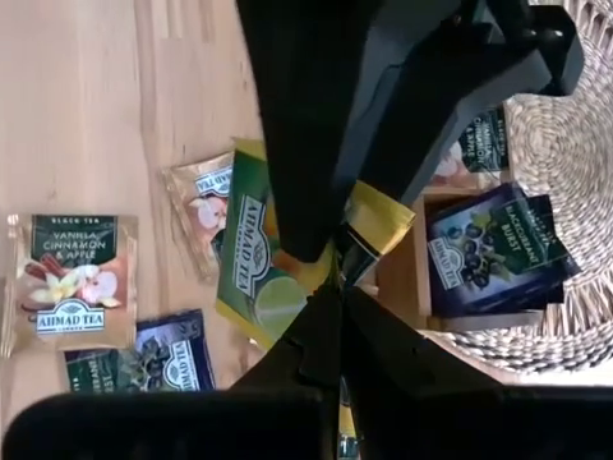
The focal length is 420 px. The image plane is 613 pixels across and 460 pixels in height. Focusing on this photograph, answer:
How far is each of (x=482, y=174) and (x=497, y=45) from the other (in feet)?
0.56

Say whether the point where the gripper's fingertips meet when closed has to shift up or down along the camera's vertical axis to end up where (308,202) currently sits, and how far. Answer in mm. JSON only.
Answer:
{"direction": "up", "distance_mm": 25}

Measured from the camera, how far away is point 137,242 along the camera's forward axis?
244 millimetres

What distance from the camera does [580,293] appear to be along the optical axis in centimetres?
34.3

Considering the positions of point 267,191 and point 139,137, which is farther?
point 139,137

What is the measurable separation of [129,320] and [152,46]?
0.556 feet

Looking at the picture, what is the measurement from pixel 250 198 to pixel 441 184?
18.4cm

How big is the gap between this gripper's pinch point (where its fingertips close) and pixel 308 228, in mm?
23

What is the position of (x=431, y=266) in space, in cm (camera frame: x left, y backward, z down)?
(-7.8, -26.0, 2.3)

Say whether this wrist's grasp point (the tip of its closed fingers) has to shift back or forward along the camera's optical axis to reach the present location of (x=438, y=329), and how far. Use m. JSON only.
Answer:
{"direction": "forward", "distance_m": 0.117}

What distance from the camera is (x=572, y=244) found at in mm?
346

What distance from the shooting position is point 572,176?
35.4 centimetres

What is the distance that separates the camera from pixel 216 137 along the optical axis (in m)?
0.27

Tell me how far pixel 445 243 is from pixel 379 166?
15.4 centimetres

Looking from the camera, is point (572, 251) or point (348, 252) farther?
point (572, 251)

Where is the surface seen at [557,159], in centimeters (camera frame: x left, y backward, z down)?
(-21.4, -35.1, -6.0)

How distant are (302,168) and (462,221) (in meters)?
0.19

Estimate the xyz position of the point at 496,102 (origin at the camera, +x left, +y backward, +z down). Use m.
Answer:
(-0.056, -0.121, -0.037)

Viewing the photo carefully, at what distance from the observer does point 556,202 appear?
34.5cm

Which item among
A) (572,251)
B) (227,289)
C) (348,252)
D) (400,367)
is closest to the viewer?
(400,367)

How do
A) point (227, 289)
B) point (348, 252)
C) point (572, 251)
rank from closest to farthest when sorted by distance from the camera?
point (348, 252), point (227, 289), point (572, 251)

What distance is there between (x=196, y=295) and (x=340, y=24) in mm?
200

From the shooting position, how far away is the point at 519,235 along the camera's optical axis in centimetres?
24.1

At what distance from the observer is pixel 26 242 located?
0.22 meters

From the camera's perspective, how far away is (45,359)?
22.1 centimetres

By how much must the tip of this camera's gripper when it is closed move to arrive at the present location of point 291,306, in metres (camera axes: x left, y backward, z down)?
(0.015, -0.009, 0.003)

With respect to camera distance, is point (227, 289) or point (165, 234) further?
point (165, 234)
